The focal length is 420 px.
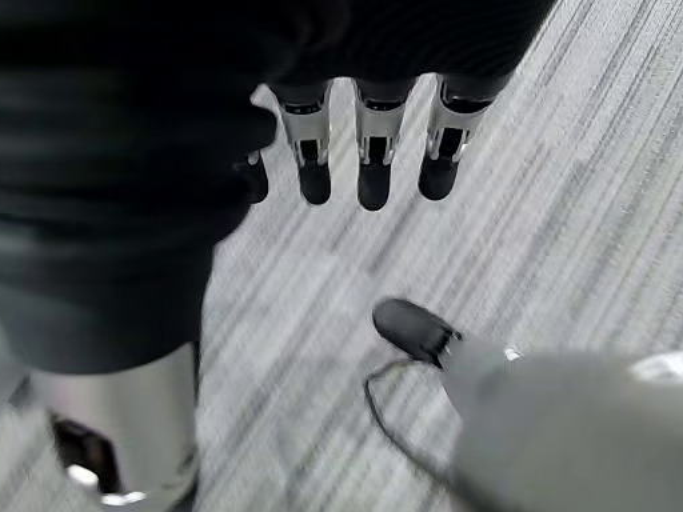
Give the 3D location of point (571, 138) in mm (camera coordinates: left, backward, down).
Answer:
(-322, -609, -164)

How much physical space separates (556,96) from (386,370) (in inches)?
17.96

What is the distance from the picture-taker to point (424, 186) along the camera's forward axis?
0.607 ft

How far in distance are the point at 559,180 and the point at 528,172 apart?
0.043 m

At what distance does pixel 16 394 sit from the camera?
561mm

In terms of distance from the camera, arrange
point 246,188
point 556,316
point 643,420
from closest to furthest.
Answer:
point 246,188 → point 643,420 → point 556,316

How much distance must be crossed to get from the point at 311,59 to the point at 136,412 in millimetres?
65

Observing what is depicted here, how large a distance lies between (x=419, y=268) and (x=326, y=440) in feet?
0.869

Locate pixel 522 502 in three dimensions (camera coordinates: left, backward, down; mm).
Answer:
(-70, -154, 95)

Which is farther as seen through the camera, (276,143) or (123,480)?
(276,143)

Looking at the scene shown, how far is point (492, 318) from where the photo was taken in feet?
1.831

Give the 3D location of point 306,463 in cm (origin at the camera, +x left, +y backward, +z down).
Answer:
(4.7, -53.1, 27.3)

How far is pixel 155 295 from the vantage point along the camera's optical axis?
57 mm

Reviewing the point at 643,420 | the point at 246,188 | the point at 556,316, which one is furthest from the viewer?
the point at 556,316

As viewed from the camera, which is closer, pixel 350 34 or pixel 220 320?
pixel 350 34

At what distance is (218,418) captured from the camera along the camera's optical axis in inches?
21.67

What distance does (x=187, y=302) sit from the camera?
6.5 cm

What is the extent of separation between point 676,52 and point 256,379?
751 mm

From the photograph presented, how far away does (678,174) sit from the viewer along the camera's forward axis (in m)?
0.588

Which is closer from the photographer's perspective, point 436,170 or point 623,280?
point 436,170

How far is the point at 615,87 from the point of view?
0.619 metres

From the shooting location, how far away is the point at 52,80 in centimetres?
4.3

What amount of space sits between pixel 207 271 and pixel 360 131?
115mm
